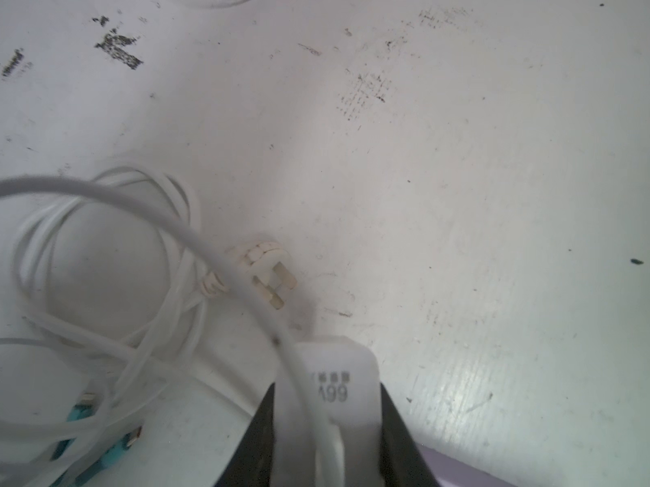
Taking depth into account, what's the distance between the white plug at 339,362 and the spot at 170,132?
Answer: About 8.2 inches.
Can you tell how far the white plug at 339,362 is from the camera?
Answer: About 3.1 inches.
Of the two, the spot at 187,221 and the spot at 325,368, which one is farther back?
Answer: The spot at 187,221.
